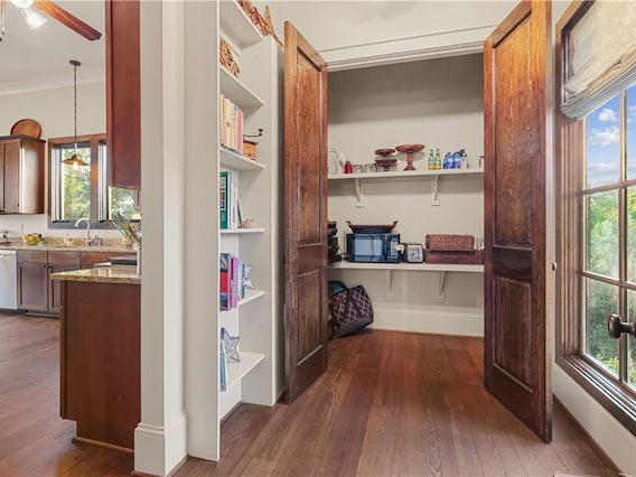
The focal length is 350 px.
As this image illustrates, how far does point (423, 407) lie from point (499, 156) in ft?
5.26

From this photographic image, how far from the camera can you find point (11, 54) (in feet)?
13.7

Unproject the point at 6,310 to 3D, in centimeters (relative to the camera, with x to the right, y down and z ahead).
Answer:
(-408, 94, 454)

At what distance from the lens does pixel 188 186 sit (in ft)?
5.38

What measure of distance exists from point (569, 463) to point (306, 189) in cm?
198

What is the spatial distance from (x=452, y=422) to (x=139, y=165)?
2.12 metres

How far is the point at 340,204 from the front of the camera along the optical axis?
12.8 feet

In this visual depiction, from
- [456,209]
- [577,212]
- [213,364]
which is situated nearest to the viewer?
[213,364]

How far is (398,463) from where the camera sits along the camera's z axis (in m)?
1.61

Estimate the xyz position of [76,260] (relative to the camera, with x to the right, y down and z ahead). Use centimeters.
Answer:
(-295, 27, 425)

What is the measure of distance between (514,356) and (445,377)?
0.63 meters

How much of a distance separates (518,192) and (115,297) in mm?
2204

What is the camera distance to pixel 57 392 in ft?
7.54

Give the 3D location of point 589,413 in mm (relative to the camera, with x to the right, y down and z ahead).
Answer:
(1399, 903, 1821)

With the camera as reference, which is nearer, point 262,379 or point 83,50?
point 262,379

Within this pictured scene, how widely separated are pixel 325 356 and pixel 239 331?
79cm

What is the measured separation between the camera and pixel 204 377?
1.62 m

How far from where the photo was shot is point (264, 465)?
1583 mm

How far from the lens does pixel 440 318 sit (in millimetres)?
3630

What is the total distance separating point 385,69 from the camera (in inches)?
146

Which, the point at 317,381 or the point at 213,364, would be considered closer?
the point at 213,364

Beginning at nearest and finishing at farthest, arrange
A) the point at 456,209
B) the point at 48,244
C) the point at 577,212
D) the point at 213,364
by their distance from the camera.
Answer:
the point at 213,364
the point at 577,212
the point at 456,209
the point at 48,244
